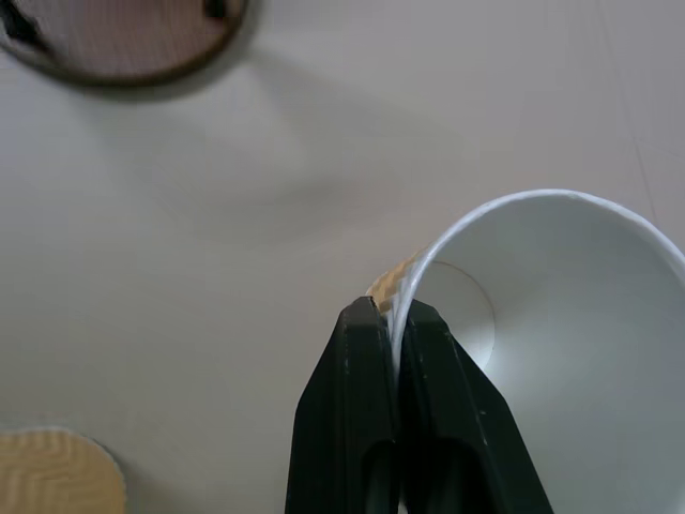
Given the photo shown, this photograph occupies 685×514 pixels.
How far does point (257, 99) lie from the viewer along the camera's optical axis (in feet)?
0.59

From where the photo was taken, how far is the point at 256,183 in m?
0.18

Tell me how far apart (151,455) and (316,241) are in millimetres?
108

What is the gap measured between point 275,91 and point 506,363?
0.466 ft

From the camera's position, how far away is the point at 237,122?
17.6 centimetres

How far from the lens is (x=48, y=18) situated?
15.3 centimetres

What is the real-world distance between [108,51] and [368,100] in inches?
4.24

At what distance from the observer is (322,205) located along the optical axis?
7.31 inches

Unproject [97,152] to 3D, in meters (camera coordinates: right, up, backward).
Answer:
(-0.092, 0.040, -0.160)

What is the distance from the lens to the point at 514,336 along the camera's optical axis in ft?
0.46

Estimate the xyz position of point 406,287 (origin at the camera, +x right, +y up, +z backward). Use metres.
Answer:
(0.012, -0.006, -0.076)

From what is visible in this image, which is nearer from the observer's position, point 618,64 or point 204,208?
point 204,208

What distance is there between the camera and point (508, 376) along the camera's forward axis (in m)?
0.14

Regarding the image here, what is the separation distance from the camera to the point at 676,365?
87 mm

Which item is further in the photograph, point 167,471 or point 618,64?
point 618,64

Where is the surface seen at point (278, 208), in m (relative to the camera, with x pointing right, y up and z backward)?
(-0.025, 0.021, -0.180)

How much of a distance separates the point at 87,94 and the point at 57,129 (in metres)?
0.02

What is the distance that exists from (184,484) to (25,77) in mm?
166

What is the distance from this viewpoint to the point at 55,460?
0.15 m

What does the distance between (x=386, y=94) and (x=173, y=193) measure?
0.10 meters

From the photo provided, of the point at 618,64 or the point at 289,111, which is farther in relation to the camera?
the point at 618,64
